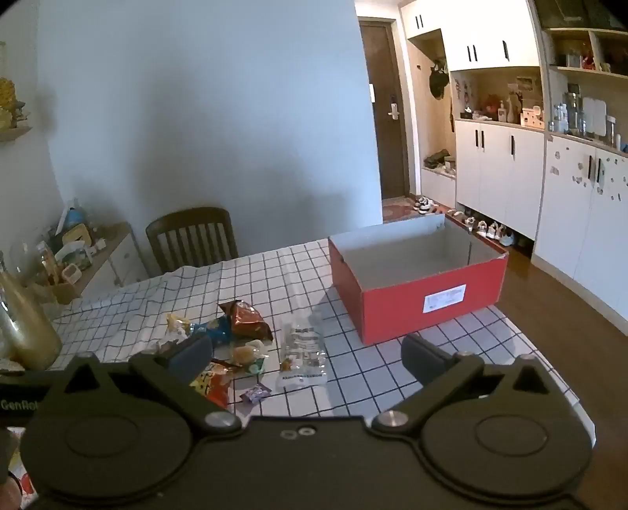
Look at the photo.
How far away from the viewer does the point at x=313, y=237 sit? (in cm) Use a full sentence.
The range from the camera to the point at x=313, y=237 is 148.6 centimeters.
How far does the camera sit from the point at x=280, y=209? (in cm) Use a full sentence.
The distance from the camera to the point at x=280, y=209 is 137.9 centimeters.
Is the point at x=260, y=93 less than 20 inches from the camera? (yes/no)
no
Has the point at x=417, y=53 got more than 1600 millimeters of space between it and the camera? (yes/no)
yes
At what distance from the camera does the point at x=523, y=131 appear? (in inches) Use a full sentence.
The distance from the camera to the point at x=523, y=131 is 56.4 inches.
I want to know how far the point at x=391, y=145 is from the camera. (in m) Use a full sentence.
The point at x=391, y=145 appears at a camera distance of 2.899 meters.
